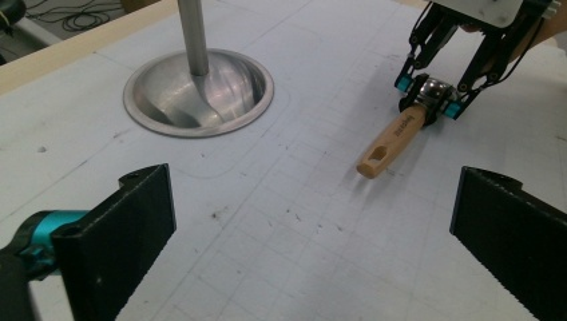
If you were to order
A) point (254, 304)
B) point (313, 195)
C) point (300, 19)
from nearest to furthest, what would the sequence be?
point (254, 304) < point (313, 195) < point (300, 19)

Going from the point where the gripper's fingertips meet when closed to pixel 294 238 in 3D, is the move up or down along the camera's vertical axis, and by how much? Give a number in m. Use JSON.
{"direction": "down", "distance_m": 0.046}

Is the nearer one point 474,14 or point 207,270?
point 207,270

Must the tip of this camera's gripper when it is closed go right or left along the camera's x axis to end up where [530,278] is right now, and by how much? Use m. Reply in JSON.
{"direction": "right", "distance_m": 0.047}

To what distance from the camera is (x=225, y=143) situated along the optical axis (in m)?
0.25

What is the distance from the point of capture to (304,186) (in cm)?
22.8

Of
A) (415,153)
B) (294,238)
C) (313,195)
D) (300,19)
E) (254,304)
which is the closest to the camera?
(254,304)

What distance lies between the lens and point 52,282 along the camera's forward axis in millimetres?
169

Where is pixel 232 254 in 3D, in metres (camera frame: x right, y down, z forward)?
(-0.034, 0.061, 0.188)

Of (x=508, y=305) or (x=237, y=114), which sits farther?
(x=237, y=114)

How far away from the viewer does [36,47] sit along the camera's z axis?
1.39 metres

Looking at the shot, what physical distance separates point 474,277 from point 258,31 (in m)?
0.36

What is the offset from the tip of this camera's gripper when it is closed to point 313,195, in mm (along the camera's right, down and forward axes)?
(13, 20, 110)

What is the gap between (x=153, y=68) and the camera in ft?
1.00

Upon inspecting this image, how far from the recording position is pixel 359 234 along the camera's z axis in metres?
0.20

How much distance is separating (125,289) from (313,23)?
426 millimetres

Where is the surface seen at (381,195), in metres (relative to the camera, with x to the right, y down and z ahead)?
(0.077, 0.028, 0.229)

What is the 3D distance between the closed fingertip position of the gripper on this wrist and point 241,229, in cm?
10.3

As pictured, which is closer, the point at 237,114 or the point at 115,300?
the point at 115,300

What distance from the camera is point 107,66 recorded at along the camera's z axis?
1.021 ft

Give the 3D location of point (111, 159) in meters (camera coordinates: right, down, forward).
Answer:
(-0.137, -0.001, 0.230)

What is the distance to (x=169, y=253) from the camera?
0.606 feet

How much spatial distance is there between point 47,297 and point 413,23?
0.53 m

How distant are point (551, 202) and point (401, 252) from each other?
0.15 meters

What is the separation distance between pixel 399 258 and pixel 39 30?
6.227 ft

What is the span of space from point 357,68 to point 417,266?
0.781 ft

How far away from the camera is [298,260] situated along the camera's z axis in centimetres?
19.0
